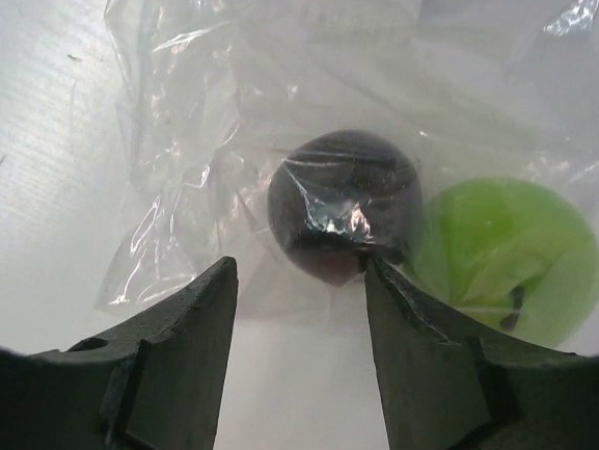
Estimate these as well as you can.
**Question:** Is the surface at [281, 255] more remote from the camera than the light green round fruit @ [510, 250]?
**Answer:** yes

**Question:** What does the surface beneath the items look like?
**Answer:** A plain whitish surface

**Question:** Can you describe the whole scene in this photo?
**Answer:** A clear plastic bag lies on a pale surface, with a dark, roundish fruit-like item and a light green round one seen in or under the plastic. Two black gripper fingers reach in from the bottom edge of the photo.

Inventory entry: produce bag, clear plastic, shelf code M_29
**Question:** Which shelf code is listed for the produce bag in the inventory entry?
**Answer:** M_29

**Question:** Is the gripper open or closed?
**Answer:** The gripper is open.

**Question:** How far away does the surface at [471, 85] sit from the point where this was shot, in cm? Leave out the unit.
**Answer:** 19.9

